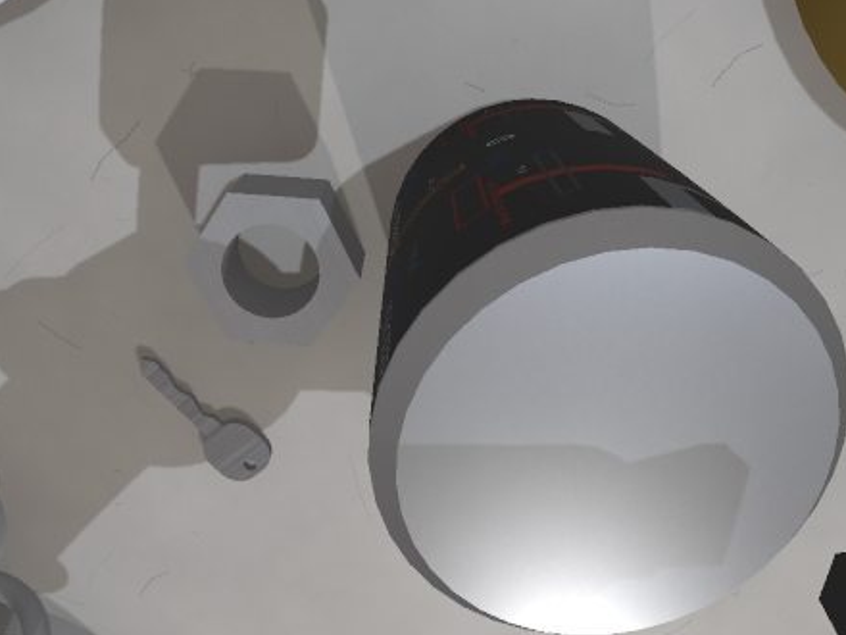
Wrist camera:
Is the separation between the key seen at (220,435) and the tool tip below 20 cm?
Yes.

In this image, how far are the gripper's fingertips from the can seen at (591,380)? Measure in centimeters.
4.1

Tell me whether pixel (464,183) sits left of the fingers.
No.

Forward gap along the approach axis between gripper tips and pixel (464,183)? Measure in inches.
2.9

